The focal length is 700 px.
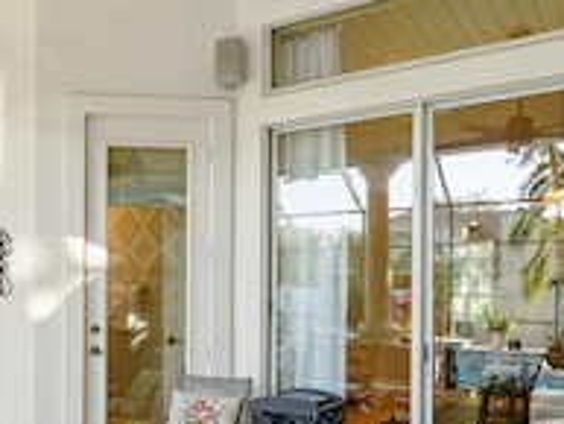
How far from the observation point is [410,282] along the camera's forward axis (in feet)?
13.3

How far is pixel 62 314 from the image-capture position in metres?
4.03

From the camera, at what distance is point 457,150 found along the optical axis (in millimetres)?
4037

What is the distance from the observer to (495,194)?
156 inches

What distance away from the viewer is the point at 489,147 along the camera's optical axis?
3988 millimetres

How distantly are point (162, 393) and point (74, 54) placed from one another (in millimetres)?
2196

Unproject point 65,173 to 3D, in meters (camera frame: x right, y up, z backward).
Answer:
(-1.35, 0.23, -4.10)

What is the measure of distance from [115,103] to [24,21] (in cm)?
76

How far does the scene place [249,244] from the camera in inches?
172

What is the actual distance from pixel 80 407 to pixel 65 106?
6.07ft

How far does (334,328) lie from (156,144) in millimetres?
1568

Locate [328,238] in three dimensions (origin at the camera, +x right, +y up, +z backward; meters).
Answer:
(0.22, -0.17, -4.30)

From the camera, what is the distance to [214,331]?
4.31 metres

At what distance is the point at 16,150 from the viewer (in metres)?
4.13

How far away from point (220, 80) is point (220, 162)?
1.62 ft

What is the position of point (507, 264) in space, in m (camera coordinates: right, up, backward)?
(1.08, -0.29, -3.91)

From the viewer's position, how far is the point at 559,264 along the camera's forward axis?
381 centimetres

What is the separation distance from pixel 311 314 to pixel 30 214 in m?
1.81
